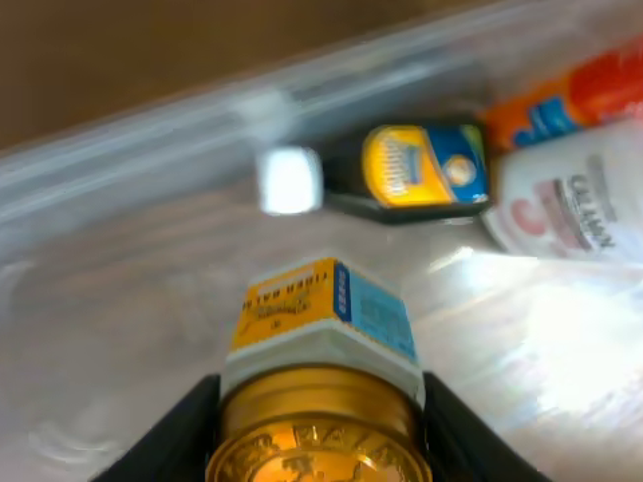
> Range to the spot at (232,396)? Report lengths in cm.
7.5 cm
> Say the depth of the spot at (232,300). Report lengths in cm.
21.9 cm
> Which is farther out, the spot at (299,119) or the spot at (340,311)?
the spot at (299,119)
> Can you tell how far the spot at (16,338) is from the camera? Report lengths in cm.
20.1 cm
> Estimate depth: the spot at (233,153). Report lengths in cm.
21.8 cm
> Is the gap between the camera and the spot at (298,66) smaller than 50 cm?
yes
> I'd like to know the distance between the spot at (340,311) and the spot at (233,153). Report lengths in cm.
15.2 cm
